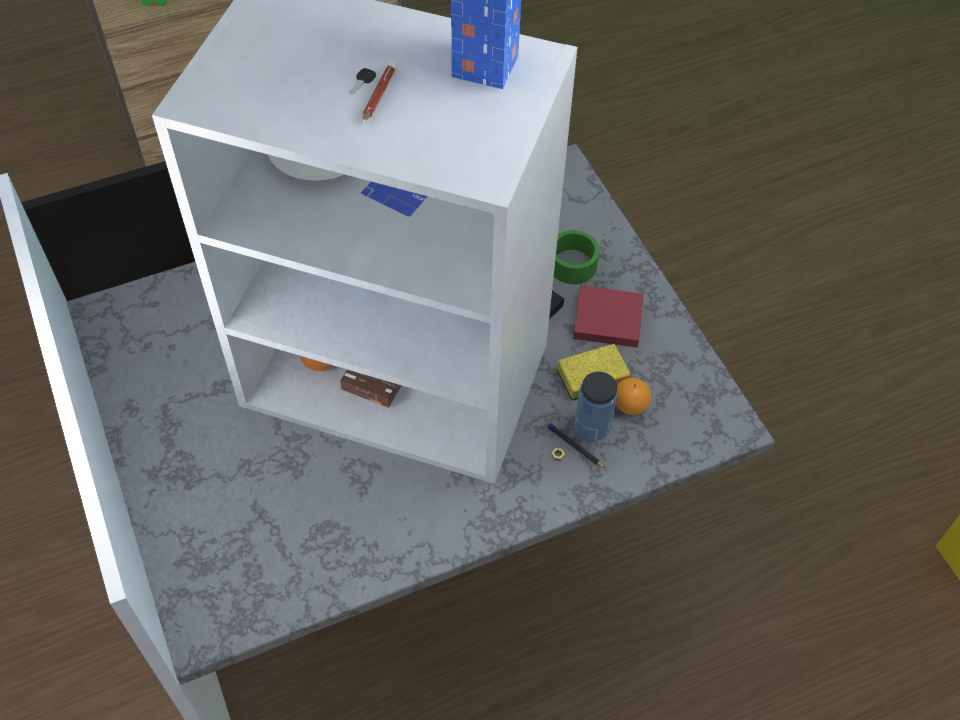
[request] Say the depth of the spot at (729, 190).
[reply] 11.6 feet.
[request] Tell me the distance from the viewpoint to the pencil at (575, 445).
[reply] 6.5 feet.
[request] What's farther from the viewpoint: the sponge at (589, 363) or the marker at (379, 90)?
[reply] The sponge.
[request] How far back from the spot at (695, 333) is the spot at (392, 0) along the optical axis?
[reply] 4.3 feet.
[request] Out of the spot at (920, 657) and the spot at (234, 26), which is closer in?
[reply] The spot at (234, 26).
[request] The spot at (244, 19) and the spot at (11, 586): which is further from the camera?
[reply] The spot at (11, 586).
